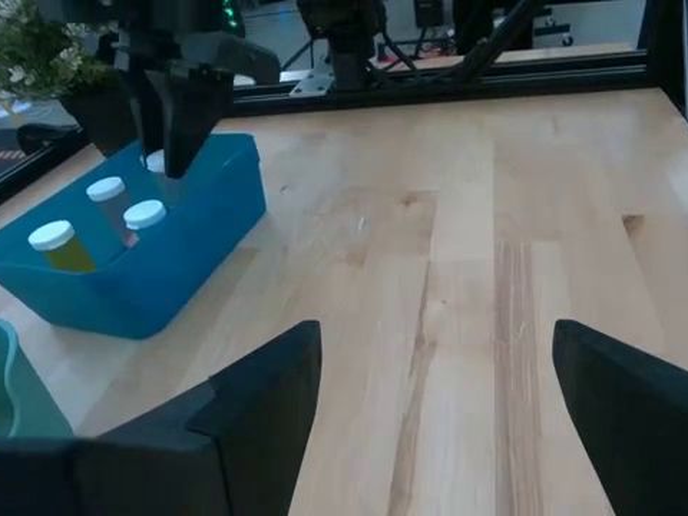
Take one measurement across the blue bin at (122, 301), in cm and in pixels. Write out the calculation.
True size ≈ 19.2 cm
Edges: (33, 310), (258, 163)
Size in pixels = sqrt((258 - 33)^2 + (310 - 163)^2) = 269 px
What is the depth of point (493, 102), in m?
0.55
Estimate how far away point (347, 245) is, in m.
0.36
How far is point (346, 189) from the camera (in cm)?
43.2
